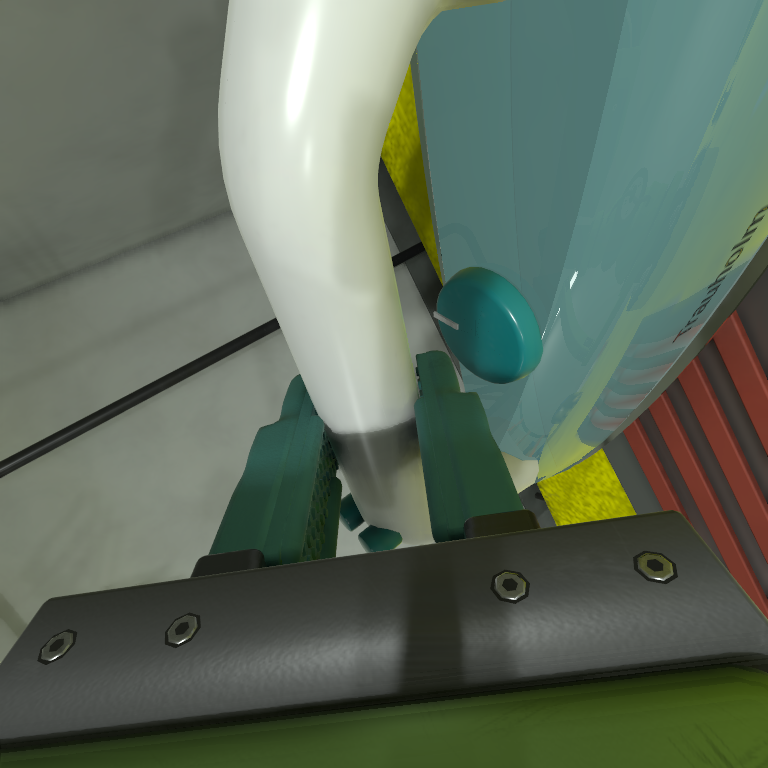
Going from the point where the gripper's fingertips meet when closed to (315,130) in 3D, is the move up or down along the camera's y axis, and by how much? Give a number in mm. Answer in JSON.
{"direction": "up", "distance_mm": 44}

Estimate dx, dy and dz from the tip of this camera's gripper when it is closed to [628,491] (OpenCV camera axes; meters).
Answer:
(0.170, 0.069, 0.159)

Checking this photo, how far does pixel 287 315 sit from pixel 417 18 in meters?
0.056

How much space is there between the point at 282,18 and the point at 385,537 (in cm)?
14.2

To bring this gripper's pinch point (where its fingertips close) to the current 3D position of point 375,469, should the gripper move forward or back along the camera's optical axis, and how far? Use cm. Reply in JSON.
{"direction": "back", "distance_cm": 2.1}

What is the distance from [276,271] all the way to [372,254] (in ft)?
0.062

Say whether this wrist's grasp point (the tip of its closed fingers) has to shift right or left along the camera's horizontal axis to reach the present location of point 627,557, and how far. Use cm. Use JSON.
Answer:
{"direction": "right", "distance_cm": 3.4}

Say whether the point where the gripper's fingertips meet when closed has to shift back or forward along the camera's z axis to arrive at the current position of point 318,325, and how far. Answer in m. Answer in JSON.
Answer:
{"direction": "back", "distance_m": 0.059}

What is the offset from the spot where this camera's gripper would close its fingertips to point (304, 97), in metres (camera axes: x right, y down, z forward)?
(-0.009, -0.048, -0.085)

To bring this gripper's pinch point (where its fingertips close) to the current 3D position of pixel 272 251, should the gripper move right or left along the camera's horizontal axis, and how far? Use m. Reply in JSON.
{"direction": "left", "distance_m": 0.018}

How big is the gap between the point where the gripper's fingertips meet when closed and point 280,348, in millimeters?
1200

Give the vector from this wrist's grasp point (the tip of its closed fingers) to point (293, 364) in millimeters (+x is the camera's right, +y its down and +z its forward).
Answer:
(-261, -61, 1175)

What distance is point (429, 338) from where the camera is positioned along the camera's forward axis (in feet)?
5.043

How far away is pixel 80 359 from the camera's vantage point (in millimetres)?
1097

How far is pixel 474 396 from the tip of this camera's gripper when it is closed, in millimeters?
45

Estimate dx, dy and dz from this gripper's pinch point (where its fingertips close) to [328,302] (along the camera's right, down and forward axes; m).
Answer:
(-0.008, -0.021, -0.063)

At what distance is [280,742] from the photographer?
0.152ft

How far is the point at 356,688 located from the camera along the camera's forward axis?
0.050m

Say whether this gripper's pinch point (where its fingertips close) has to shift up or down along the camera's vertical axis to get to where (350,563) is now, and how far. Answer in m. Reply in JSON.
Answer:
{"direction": "down", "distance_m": 0.021}

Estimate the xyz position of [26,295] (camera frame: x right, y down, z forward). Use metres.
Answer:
(-0.823, -0.204, 1.052)
